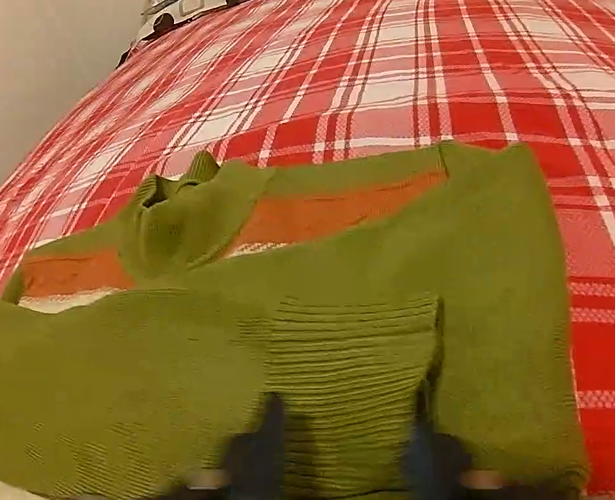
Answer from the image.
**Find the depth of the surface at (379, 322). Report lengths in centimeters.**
14.6 cm.

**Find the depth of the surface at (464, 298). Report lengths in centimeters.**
14.4 cm.

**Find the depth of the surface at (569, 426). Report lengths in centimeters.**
9.8 cm.

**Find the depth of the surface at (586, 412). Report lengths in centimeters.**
11.1 cm.

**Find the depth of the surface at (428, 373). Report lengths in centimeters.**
12.8 cm.

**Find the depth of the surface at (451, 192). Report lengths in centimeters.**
18.8 cm.

